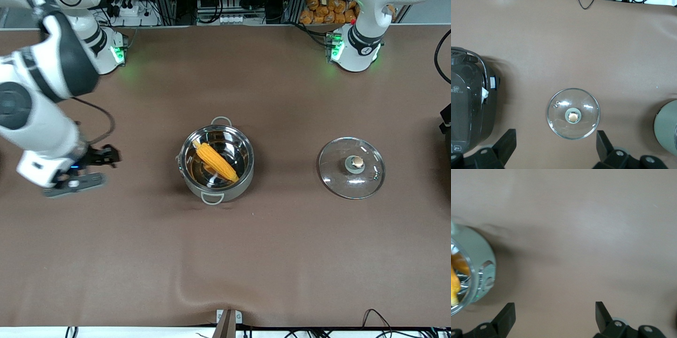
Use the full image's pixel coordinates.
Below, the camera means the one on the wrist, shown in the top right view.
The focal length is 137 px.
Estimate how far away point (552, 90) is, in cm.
62.6
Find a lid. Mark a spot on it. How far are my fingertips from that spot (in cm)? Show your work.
Where the fingertips would meet: pixel (556, 137), depth ≈ 16.4 cm
Lid: pixel (587, 121), depth ≈ 62.1 cm
Forward = object depth - fingertip depth = 62.1 - 16.4 = 45.7 cm
Right of the fingertips ≈ 11.0 cm
Down from the fingertips ≈ 10.0 cm
Total distance = √(forward² + right² + down²) = √(45.7² + 11.0² + 10.0²) = 48.1 cm
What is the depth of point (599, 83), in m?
0.620
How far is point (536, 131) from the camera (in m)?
0.634
